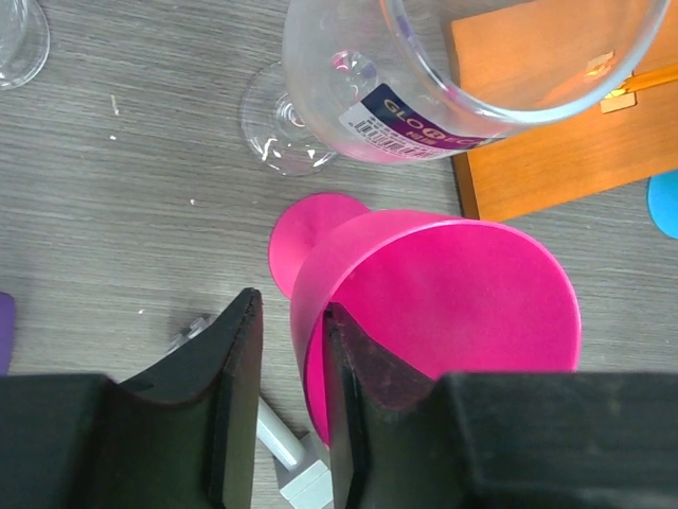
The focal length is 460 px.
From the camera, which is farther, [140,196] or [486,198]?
[486,198]

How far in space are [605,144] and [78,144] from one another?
1.038ft

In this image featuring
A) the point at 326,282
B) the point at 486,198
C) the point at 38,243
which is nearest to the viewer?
the point at 326,282

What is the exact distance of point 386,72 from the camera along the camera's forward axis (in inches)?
2.83

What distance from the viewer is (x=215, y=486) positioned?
72 mm

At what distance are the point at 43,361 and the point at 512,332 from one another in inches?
10.03

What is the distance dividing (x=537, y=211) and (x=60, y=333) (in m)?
0.314

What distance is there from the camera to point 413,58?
0.066 metres

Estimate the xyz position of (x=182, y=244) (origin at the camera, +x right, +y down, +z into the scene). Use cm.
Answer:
(-9.3, -0.6, 26.6)

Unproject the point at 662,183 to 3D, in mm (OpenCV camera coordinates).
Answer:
(227, -50, 340)

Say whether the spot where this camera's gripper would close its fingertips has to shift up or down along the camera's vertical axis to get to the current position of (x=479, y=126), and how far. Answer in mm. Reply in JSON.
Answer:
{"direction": "up", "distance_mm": 39}

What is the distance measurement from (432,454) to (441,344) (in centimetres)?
14.1

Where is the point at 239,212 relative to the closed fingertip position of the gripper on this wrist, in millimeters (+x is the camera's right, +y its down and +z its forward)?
(-44, -44, 123)

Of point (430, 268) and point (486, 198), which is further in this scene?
point (486, 198)

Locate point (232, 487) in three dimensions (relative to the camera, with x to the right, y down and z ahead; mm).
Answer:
(-21, 45, 88)

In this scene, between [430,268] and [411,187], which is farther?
[411,187]

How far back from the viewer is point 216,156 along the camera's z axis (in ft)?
0.861

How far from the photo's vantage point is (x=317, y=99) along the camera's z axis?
10.3 centimetres

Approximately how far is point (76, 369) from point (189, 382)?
232 mm

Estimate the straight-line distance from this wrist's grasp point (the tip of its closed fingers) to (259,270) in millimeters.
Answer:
136

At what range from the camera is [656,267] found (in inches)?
13.93

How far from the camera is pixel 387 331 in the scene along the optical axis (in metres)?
0.192

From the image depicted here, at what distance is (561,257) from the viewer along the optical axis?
333mm

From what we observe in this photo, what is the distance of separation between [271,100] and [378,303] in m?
0.140

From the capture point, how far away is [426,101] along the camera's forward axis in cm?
7.1

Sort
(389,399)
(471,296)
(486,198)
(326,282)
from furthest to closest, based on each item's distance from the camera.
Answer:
(486,198) → (471,296) → (326,282) → (389,399)

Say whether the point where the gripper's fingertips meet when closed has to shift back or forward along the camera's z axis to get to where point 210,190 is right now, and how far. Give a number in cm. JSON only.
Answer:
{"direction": "forward", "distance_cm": 11.6}
